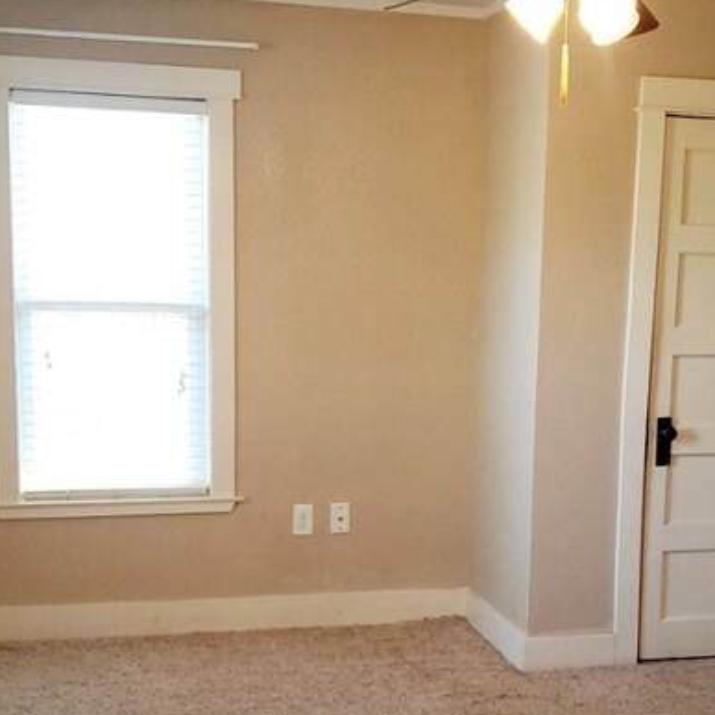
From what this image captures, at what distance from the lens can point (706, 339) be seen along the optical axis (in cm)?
407

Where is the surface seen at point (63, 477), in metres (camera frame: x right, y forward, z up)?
(-1.12, 4.29, -0.46)

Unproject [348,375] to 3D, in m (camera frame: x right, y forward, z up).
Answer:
(-0.04, 4.47, -0.08)

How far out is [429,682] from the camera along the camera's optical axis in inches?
152

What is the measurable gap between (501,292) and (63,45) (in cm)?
184

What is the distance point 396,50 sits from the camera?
4.44 m

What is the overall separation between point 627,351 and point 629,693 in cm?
121

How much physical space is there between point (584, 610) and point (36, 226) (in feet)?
8.09

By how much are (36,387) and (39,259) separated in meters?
0.47

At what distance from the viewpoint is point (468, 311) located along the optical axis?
4552 mm

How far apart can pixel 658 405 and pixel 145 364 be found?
194 centimetres

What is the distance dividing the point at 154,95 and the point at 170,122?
116mm

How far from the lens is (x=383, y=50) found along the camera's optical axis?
4.43 m

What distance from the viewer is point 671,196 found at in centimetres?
401

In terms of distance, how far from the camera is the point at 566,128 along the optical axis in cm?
393

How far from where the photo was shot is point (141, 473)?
4.35m

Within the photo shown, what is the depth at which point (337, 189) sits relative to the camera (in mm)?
4424

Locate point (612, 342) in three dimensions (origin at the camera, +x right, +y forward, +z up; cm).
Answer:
(92, 401, 5)
